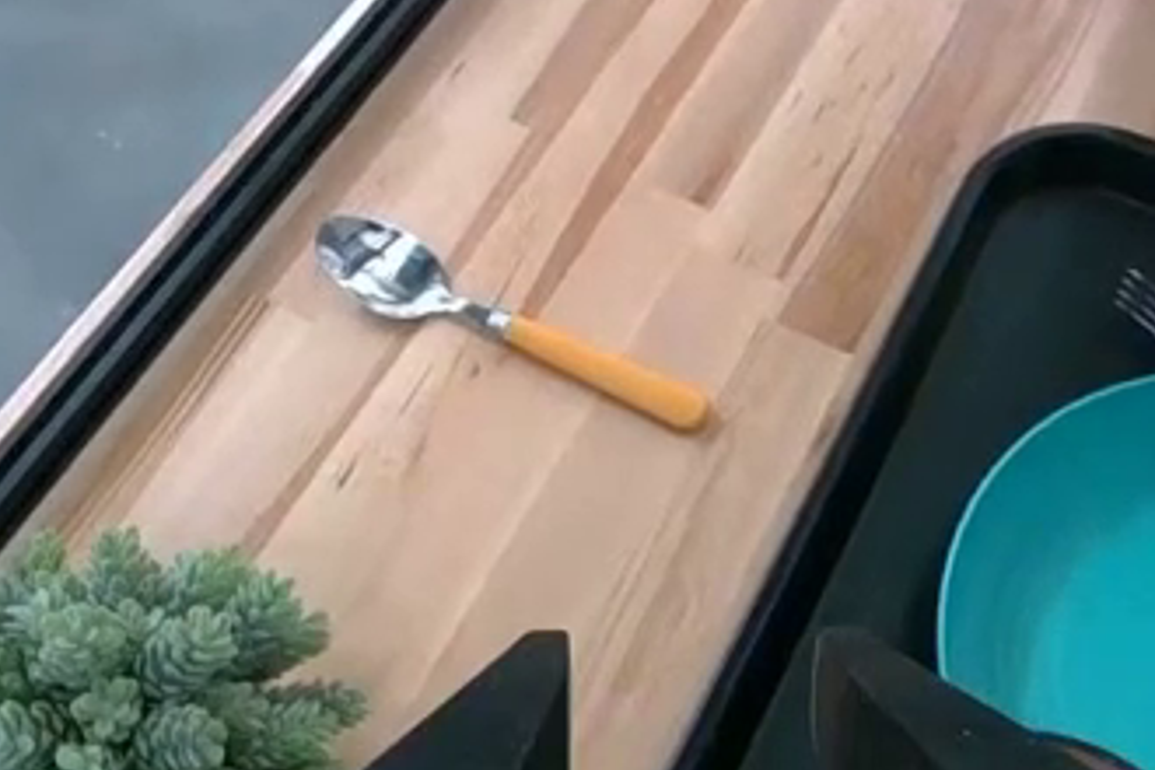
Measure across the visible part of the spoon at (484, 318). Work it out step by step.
True size ≈ 19.2 cm
Endpoints: (320, 237), (699, 426)
Apparent size = √((699 - 320)² + (426 - 237)²) = 424 px
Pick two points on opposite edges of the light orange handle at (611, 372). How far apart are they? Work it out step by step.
True size ≈ 9.6 cm
Endpoints: (513, 323), (704, 418)
Apparent size = √((704 - 513)² + (418 - 323)²) = 213 px
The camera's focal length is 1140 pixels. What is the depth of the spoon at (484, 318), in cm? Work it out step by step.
Depth = focal length × true size / apparent size = 1140 × 19.2 / 424 = 51.6 cm
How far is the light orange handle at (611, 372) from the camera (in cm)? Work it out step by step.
Depth = focal length × true size / apparent size = 1140 × 9.6 / 213 = 51.4 cm
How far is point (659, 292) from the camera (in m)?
0.525
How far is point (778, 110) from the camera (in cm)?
57.3
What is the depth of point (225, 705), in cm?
32.5
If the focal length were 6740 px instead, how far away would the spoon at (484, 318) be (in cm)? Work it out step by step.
Depth = focal length × true size / apparent size = 6740 × 19.2 / 424 = 305.2 cm
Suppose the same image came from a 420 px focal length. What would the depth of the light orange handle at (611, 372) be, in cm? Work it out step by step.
Depth = focal length × true size / apparent size = 420 × 9.6 / 213 = 18.9 cm
